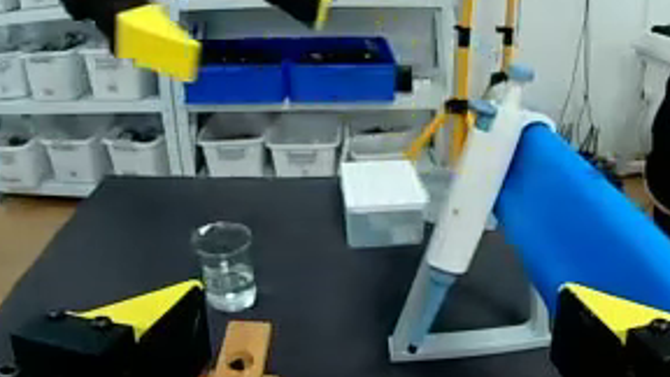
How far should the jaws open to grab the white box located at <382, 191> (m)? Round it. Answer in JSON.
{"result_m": 0.10}
